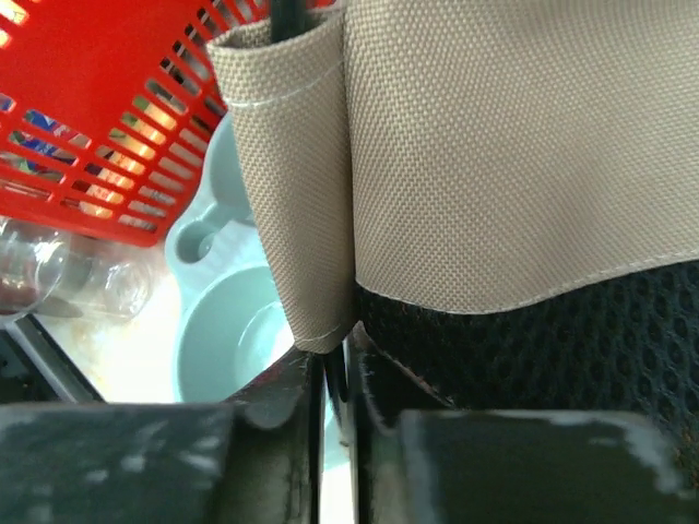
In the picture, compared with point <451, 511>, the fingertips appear higher.
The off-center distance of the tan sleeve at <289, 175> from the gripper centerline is 0.7 centimeters left.
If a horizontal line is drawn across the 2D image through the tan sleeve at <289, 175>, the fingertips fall below it.
